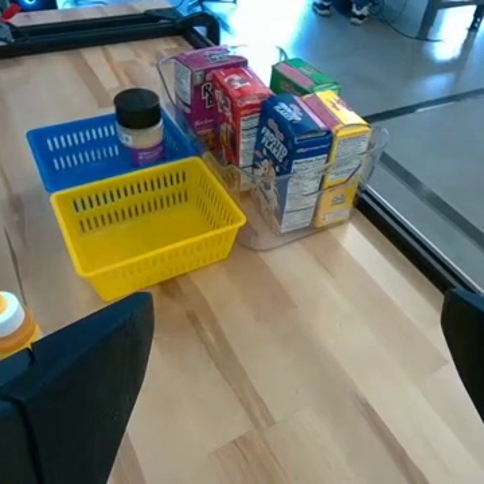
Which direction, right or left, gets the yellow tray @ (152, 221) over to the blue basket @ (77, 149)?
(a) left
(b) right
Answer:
(a) left
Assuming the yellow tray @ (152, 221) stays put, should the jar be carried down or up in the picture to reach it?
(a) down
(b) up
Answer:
(a) down
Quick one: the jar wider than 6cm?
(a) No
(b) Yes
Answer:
(a) No
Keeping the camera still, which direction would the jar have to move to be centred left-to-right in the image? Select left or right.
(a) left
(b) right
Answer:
(b) right
